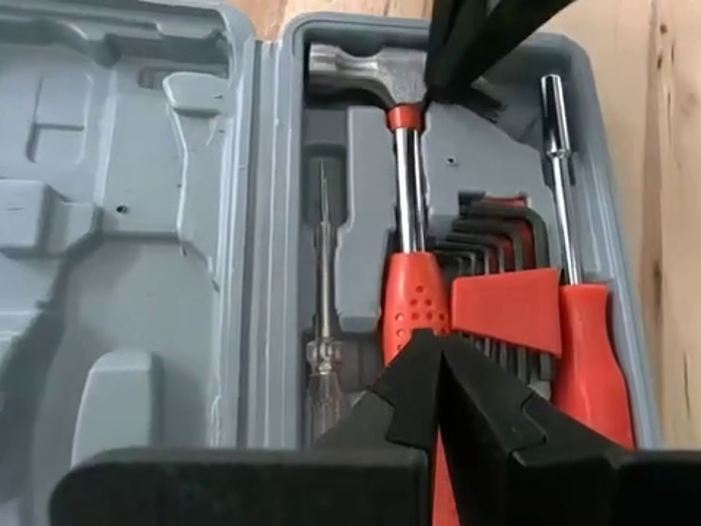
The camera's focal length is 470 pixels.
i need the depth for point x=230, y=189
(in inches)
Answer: 6.2
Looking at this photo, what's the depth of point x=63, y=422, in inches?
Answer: 5.9
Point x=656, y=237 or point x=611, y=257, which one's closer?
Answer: point x=611, y=257
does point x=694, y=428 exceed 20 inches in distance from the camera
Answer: nope
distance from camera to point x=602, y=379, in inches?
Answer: 5.5
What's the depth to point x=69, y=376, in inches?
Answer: 6.0
